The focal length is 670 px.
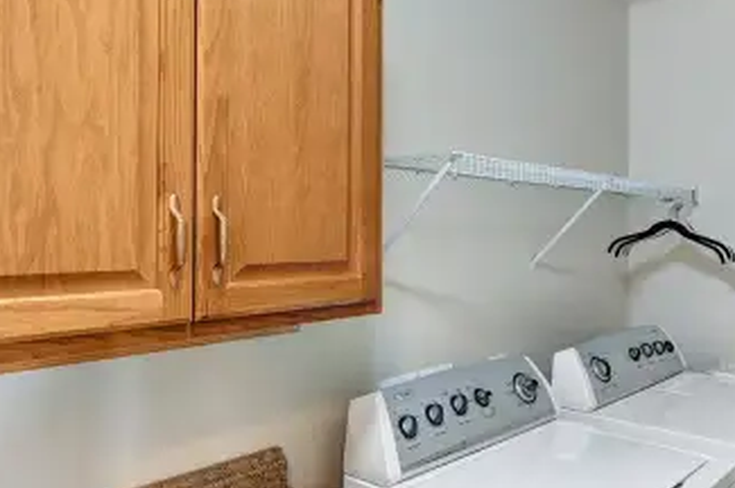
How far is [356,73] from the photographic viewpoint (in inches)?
50.4

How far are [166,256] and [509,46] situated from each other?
1539mm

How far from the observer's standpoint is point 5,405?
4.14ft

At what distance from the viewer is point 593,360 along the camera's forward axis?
201cm

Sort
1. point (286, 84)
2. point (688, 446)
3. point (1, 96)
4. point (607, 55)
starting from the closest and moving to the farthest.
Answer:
point (1, 96) < point (286, 84) < point (688, 446) < point (607, 55)

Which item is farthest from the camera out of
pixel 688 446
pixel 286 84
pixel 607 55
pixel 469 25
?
pixel 607 55

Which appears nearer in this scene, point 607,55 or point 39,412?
point 39,412

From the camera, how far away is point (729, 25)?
2432 mm

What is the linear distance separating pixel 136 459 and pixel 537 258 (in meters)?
1.41

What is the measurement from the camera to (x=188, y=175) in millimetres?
1048

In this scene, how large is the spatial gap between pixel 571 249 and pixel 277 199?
1593 millimetres

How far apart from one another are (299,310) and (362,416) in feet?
1.47

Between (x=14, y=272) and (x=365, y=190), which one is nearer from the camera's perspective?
(x=14, y=272)

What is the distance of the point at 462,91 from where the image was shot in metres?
2.02

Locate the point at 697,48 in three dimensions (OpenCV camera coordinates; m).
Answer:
(1.34, -0.80, 2.53)

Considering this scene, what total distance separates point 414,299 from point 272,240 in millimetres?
801

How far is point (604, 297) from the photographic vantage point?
262 cm

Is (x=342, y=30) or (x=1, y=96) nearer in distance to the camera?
(x=1, y=96)

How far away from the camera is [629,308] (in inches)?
108

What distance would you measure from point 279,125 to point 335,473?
94 centimetres

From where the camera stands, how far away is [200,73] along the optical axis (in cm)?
106

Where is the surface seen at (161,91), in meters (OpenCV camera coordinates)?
(-0.28, -0.22, 1.03)

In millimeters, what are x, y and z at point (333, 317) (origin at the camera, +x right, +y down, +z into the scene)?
(-55, 137, 1285)
